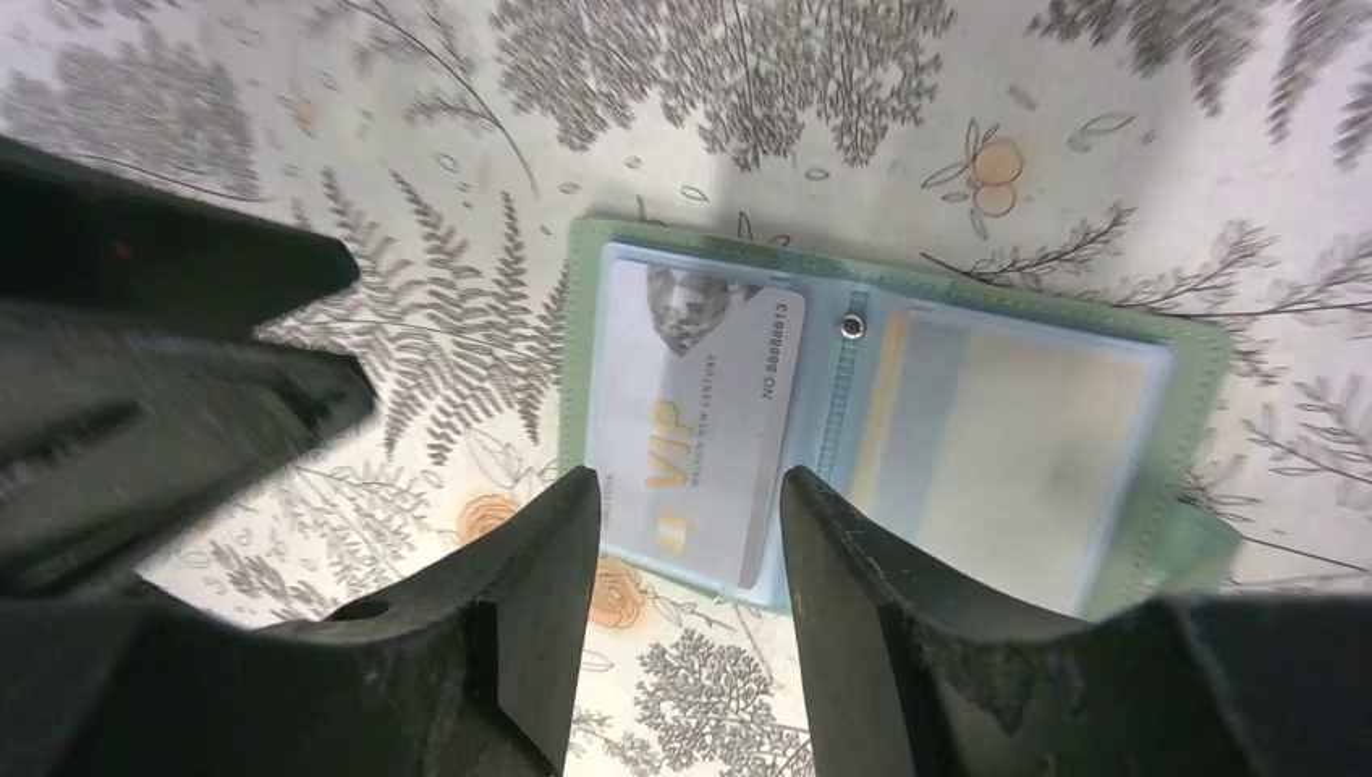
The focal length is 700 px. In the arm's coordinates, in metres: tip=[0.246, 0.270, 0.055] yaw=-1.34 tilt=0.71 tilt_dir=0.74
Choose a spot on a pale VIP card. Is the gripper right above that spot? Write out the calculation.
Pale VIP card: at (698, 332)
Going straight down, the gripper lands at: (750, 428)
Offset right in the image: about -0.015 m
Offset up in the image: about 0.025 m
Image right, in the arm's axes = (cos(yaw), sin(yaw)) = (cos(-1.34), sin(-1.34)) = (0.229, -0.973)
Image up, in the arm's axes = (-sin(yaw), cos(yaw)) = (0.973, 0.229)
Move = offset right * image right + offset up * image up = -0.015 * (0.229, -0.973) + 0.025 * (0.973, 0.229) = (0.021, 0.020) m
New position = tip + move = (0.246, 0.270) + (0.021, 0.020) = (0.267, 0.290) m
Distance to move = sqrt(0.021^2 + 0.020^2) = 0.029 m
Lined up (within 0.02 m)? 0.029 >= 0.02, so no
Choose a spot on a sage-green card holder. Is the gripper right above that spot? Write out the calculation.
Sage-green card holder: at (992, 408)
Going straight down, the gripper lands at: (750, 428)
Offset right in the image: about 0.059 m
Offset up in the image: about 0.009 m
Image right, in the arm's axes = (cos(yaw), sin(yaw)) = (cos(-1.34), sin(-1.34)) = (0.229, -0.973)
Image up, in the arm's axes = (-sin(yaw), cos(yaw)) = (0.973, 0.229)
Move = offset right * image right + offset up * image up = 0.059 * (0.229, -0.973) + 0.009 * (0.973, 0.229) = (0.022, -0.055) m
New position = tip + move = (0.246, 0.270) + (0.022, -0.055) = (0.268, 0.215) m
Distance to move = sqrt(0.022^2 + (-0.055)^2) = 0.059 m
Lined up (within 0.02 m)? 0.059 >= 0.02, so no
